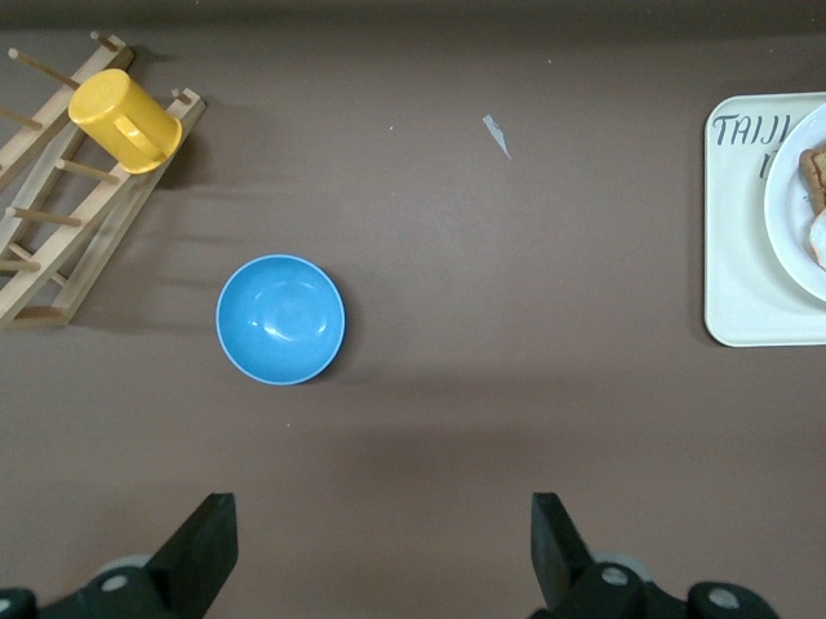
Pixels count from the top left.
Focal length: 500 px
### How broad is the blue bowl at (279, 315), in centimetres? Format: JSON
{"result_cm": 13}

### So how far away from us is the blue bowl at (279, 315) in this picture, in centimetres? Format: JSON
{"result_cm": 56}

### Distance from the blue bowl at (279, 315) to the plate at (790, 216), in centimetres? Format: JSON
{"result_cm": 56}

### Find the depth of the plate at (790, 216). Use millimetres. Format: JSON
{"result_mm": 527}

